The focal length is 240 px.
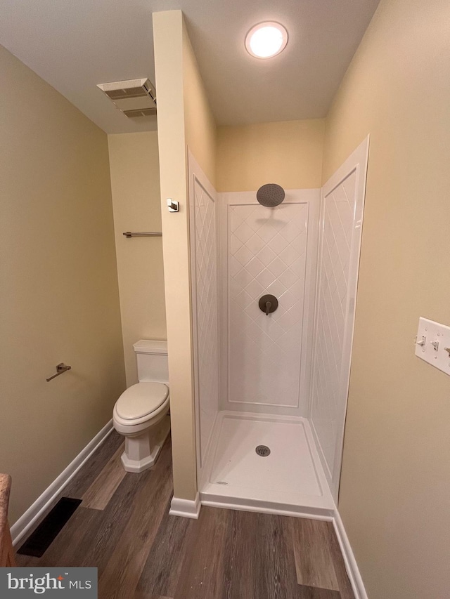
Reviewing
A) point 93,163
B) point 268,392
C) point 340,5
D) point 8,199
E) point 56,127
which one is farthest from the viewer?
point 268,392

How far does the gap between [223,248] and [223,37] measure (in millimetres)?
1189

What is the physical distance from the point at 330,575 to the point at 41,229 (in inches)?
90.6

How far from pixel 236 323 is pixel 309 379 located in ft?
2.59

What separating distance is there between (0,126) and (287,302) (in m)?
2.01

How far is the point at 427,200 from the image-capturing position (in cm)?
66

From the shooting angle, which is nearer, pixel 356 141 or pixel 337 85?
pixel 356 141

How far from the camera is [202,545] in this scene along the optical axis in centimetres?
120

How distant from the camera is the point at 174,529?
1280 mm

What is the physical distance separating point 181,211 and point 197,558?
1676mm

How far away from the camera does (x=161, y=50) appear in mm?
1017

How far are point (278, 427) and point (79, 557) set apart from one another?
146 centimetres

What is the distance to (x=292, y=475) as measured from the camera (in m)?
1.55

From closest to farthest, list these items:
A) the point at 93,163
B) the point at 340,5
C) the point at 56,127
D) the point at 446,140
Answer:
the point at 446,140 → the point at 340,5 → the point at 56,127 → the point at 93,163

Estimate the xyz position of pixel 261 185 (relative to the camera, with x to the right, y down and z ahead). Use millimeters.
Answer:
(291, -903, 1860)

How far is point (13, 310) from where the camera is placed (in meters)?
1.22

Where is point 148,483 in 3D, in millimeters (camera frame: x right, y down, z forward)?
(-501, 1210, 1550)

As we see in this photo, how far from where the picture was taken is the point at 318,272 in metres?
1.86

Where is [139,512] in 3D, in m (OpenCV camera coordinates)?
(-0.49, 1.24, 1.36)

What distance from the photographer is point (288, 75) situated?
4.33 ft

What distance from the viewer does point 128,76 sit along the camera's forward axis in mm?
1341

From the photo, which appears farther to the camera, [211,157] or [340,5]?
[211,157]

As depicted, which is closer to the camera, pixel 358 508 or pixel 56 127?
pixel 358 508
